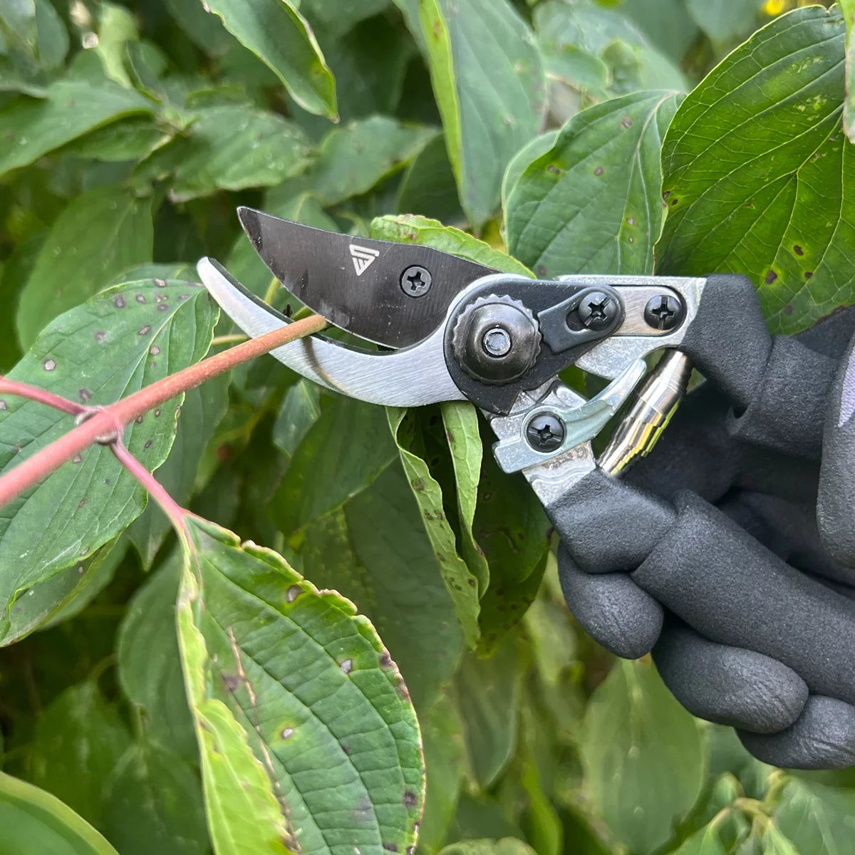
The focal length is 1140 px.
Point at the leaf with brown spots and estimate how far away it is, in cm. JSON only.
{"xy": [593, 191], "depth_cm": 30.8}
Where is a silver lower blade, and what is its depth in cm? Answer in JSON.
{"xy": [337, 358], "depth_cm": 27.4}
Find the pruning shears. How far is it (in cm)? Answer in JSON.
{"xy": [496, 340], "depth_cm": 26.3}
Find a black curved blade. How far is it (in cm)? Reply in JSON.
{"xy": [360, 277], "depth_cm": 27.1}
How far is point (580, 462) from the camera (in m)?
0.27
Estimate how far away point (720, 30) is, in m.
0.45
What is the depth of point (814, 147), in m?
0.28
